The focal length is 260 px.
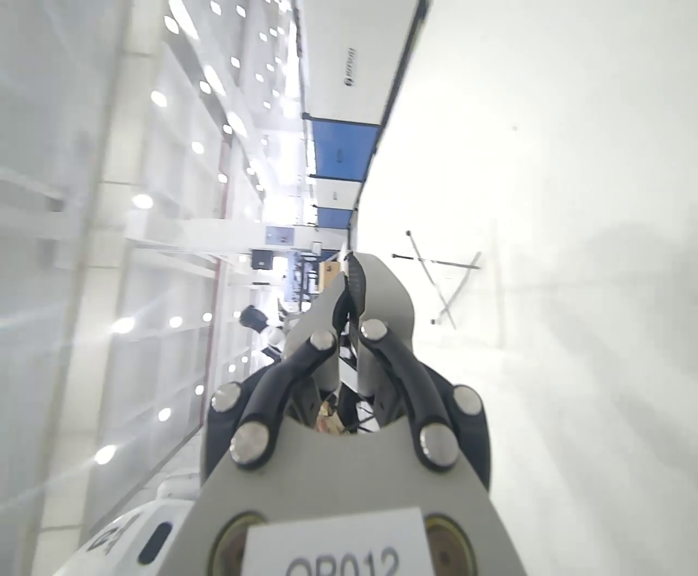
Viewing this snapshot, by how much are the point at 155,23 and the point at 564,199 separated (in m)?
6.682

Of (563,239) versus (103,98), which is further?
(103,98)

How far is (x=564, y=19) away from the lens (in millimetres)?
131

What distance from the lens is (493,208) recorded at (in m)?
0.181

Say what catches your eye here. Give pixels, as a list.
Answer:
- crossed ties [444,298]

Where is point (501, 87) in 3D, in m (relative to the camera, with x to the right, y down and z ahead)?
(0.110, -0.139, 0.181)

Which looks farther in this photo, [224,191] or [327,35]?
[224,191]

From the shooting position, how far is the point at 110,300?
3834 mm

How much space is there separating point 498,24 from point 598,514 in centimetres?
30.6

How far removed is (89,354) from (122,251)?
65.15 inches

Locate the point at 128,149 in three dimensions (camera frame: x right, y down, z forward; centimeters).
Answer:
(-374.6, -210.2, 402.5)

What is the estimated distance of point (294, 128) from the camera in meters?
5.892

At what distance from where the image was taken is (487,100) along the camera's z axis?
7.80 inches

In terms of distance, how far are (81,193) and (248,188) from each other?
10.118ft

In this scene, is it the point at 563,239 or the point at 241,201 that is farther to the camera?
the point at 241,201

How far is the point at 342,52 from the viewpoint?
228.4 cm

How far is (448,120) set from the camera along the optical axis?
26.3 centimetres

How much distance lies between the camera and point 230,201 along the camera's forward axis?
5.894 m
